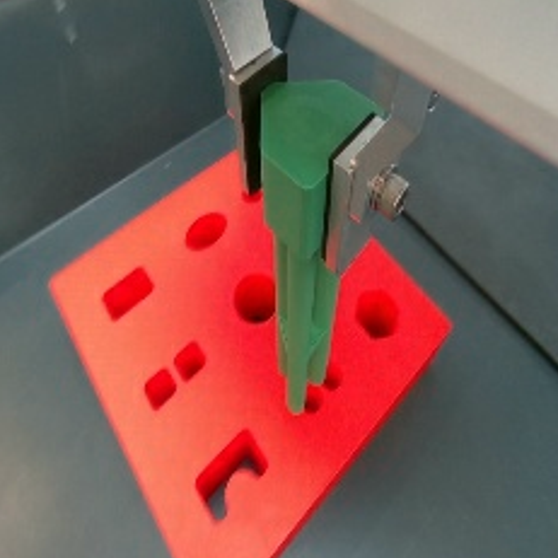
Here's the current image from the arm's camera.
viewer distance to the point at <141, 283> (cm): 31.5
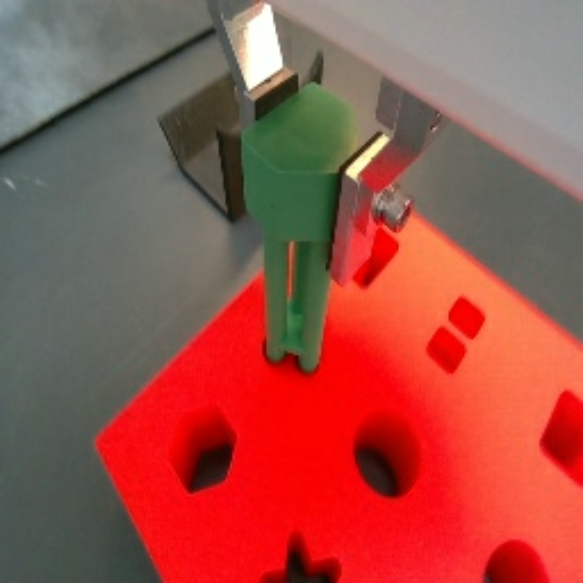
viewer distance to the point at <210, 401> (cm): 19.3
